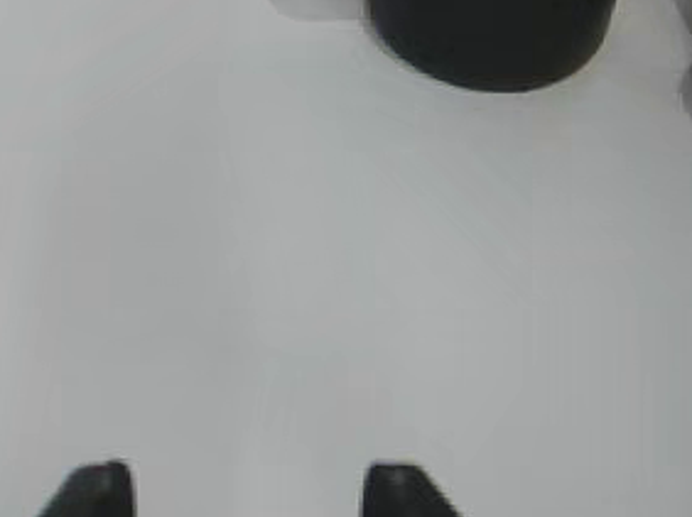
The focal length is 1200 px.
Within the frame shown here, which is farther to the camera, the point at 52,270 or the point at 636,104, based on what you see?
the point at 636,104

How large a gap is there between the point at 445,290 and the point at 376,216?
3.5 cm

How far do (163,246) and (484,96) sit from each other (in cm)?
13.6

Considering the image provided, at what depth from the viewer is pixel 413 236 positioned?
15.31 inches

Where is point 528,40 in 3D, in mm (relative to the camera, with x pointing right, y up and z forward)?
(61, 73, 411)

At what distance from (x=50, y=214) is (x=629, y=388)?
18.2cm

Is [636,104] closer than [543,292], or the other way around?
[543,292]

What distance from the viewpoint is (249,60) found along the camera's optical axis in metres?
0.436

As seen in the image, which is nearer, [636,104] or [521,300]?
[521,300]

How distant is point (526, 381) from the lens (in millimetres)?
357

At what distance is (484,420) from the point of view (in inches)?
13.60

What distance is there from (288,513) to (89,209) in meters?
0.122

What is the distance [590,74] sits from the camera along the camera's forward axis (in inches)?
17.84

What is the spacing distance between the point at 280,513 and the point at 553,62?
0.195 m

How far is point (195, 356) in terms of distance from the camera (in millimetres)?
347

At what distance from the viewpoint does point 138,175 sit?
15.42 inches

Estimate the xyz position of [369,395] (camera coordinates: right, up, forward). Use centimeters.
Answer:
(0.6, -3.9, 34.6)

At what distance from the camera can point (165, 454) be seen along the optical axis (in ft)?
1.065

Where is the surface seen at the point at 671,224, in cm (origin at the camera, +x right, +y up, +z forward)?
(10.4, 1.1, 40.6)

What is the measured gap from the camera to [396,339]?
360mm

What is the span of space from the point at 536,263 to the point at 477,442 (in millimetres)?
72
